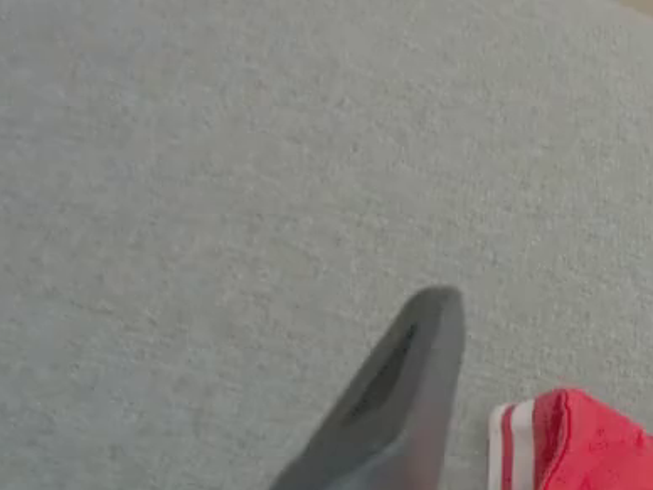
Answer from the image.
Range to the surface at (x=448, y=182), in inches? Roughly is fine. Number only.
13
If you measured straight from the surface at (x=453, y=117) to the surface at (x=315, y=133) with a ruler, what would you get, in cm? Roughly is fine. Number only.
6
